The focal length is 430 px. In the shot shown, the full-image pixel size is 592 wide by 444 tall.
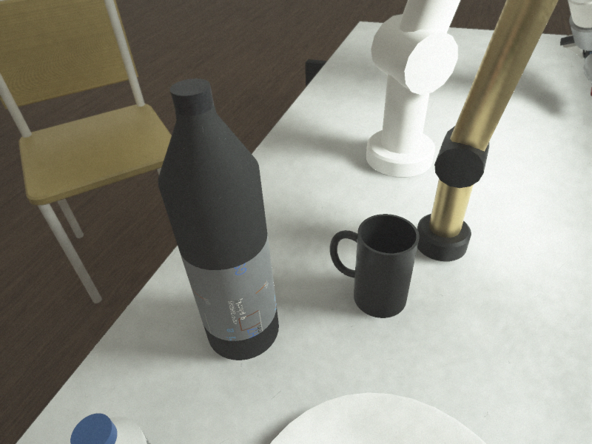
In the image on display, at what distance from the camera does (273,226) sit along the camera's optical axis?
0.67 metres

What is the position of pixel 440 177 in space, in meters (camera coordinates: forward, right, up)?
(0.515, 0.174, 0.053)

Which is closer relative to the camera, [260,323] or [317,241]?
[260,323]

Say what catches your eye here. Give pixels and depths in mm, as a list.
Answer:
- mug (379, 268): 473 mm
- bottle (219, 225): 358 mm

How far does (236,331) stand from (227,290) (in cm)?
6.9

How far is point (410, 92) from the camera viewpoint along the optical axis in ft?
2.18

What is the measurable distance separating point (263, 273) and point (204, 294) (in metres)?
0.06

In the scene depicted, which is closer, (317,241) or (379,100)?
(317,241)

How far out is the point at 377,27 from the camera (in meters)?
1.34

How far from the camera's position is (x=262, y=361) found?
493 mm

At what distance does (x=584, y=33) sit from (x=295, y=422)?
79.4 cm

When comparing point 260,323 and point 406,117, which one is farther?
point 406,117

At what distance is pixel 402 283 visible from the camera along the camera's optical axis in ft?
1.62

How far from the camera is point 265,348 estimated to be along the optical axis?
499 mm

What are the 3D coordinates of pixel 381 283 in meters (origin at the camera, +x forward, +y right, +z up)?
(0.487, 0.097, -0.069)

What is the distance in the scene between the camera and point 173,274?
601mm

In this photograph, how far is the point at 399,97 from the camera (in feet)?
2.21

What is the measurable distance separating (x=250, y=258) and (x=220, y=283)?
38mm
